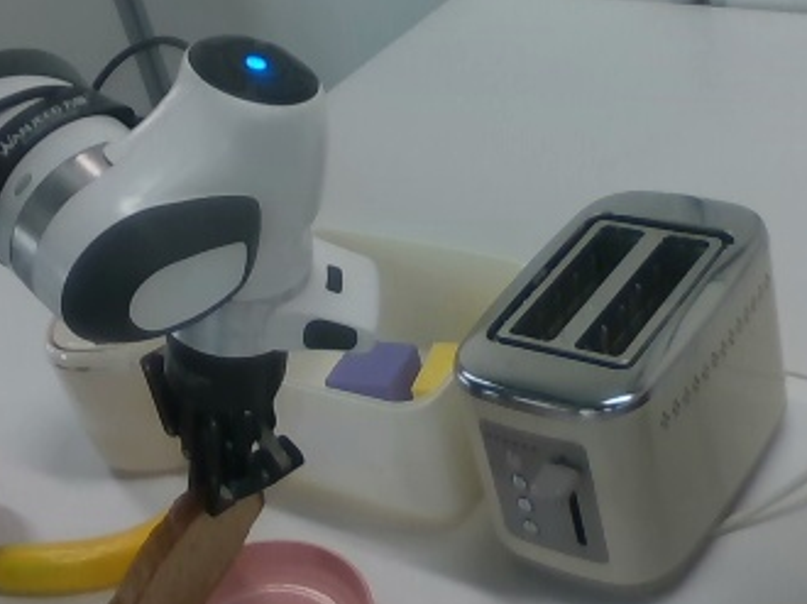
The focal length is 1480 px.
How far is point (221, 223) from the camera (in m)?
0.744
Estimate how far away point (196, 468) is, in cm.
98.1
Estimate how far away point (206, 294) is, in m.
0.758
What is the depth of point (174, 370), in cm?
88.7
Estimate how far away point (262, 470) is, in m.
0.912
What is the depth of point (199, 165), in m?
0.736
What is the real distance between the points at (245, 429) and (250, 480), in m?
0.040
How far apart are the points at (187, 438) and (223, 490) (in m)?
0.044
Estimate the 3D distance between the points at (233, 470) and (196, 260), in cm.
26.3
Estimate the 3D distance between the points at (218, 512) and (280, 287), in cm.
23.1
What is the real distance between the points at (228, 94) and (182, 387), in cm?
22.3
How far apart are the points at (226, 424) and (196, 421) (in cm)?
3.4
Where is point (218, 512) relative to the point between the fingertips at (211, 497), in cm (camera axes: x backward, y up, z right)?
1.5, -0.7, 0.7
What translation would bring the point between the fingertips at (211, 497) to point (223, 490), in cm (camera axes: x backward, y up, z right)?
3.3, 1.0, 1.3
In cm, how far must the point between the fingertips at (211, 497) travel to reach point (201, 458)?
3.9
